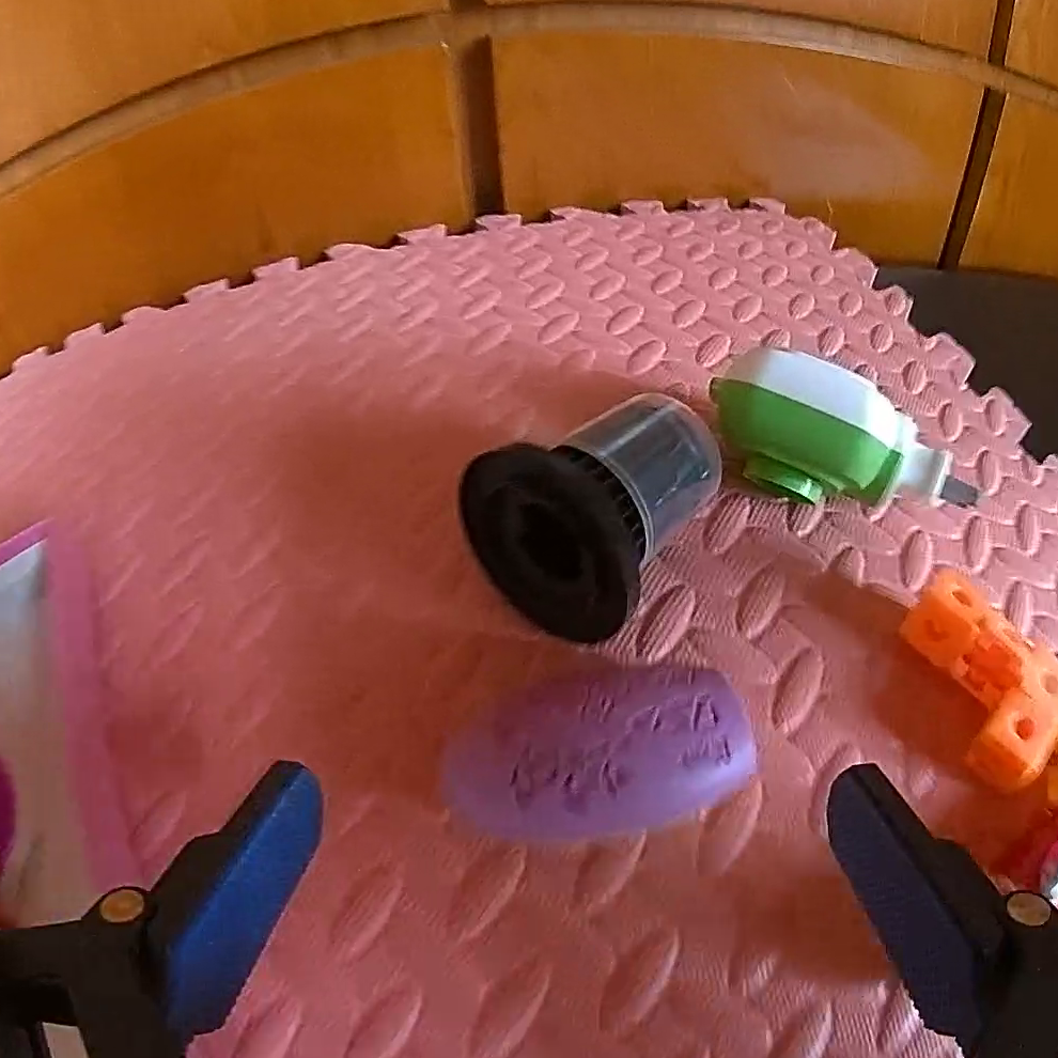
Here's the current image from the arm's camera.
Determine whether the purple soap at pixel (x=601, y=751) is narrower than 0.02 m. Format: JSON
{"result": false}
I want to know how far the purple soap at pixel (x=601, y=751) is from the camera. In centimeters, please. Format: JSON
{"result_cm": 14.0}
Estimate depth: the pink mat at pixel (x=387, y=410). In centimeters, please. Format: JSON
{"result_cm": 24.7}
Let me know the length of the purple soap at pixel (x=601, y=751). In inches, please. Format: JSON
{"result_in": 2.8}
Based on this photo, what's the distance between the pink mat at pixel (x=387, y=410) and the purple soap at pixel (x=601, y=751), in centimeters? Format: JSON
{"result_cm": 16.9}
